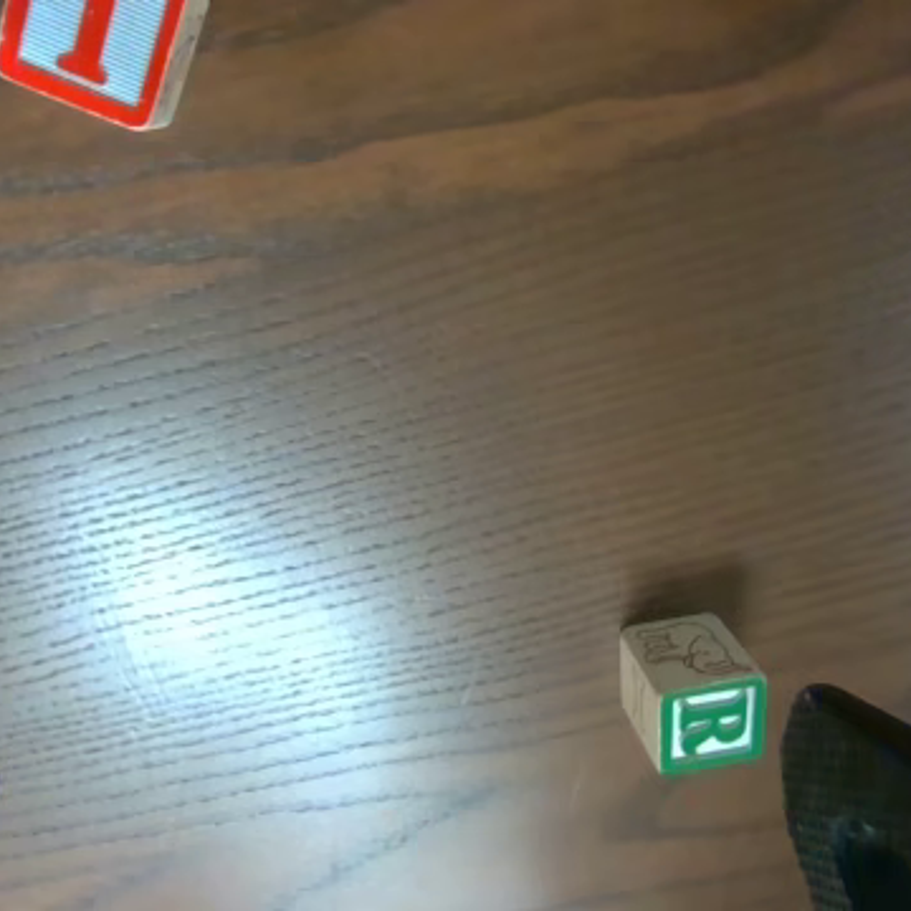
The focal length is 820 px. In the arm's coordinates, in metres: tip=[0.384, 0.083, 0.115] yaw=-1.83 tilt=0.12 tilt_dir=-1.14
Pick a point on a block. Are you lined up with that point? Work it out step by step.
Block: at (689, 671)
Where the gripper would land: (328, 416)
Offset right in the picture ≈ 0.098 m
Offset up in the picture ≈ -0.069 m
Picture right, in the arm's axes = (cos(yaw), sin(yaw)) = (cos(-1.83), sin(-1.83)) = (-0.256, -0.967)
Picture up, in the arm's axes = (-sin(yaw), cos(yaw)) = (0.967, -0.256)
Move = offset right * picture right + offset up * picture up = 0.098 * (-0.256, -0.967) + (-0.069) * (0.967, -0.256) = (-0.092, -0.077) m
Goal = tip + move = (0.384, 0.083) + (-0.092, -0.077) = (0.292, 0.006) m
Distance to move = sqrt((-0.092)^2 + (-0.077)^2) = 0.120 m
Lined up (within 0.02 m)? 0.120 >= 0.02, so no
